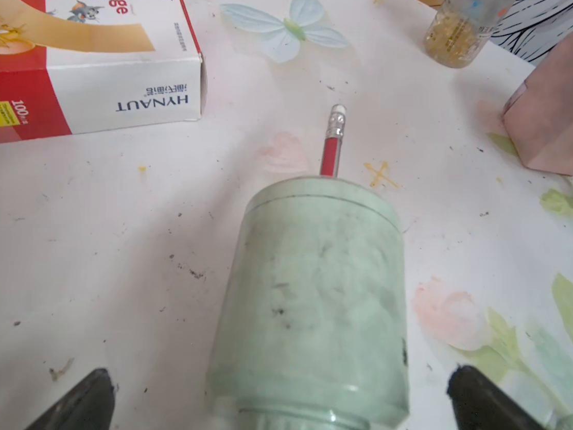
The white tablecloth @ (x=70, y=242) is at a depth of 170 mm.
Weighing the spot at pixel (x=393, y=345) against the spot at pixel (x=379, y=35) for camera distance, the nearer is the spot at pixel (x=393, y=345).
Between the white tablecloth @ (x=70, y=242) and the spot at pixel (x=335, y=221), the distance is 139 mm.
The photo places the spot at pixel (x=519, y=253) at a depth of 226 mm.
